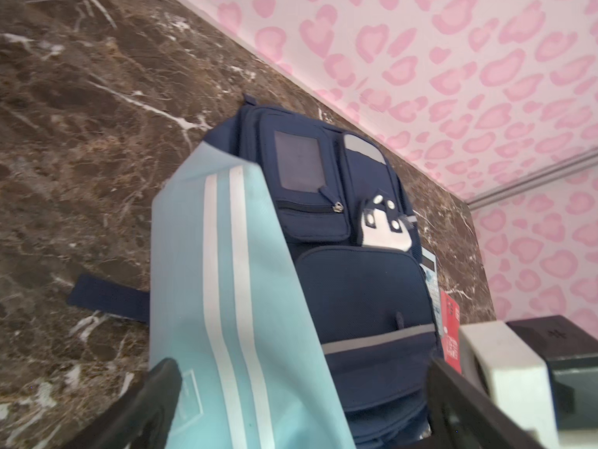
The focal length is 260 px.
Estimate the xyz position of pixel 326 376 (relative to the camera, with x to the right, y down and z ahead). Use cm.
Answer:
(1.5, 7.4, 13.6)

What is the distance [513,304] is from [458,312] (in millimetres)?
287

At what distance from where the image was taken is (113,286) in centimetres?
24.2

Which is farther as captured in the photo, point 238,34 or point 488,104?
point 488,104

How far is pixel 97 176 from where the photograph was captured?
26.3cm

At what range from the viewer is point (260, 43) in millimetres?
485

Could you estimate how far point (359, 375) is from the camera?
27.2cm

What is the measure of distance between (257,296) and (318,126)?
30.8 centimetres

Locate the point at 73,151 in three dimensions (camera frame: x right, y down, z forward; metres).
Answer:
(-0.223, -0.067, 0.258)

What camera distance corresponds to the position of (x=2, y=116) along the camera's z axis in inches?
9.21

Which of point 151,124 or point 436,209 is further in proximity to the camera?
point 436,209

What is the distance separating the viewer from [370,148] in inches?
17.61

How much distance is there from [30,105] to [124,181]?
0.326 feet

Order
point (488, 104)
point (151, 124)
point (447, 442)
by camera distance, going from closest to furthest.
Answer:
point (447, 442) → point (151, 124) → point (488, 104)

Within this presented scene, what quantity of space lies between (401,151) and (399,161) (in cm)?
6.5

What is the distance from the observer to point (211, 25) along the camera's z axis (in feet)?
1.40

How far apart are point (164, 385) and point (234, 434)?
0.07m

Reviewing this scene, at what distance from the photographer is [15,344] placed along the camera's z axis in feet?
0.65

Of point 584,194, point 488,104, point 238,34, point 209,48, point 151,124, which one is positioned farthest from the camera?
point 584,194

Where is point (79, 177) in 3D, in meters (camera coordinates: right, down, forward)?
(-0.213, -0.043, 0.254)

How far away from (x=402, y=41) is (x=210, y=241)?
51.5 centimetres

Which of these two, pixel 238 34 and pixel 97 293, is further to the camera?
pixel 238 34

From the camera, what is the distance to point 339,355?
0.27 meters
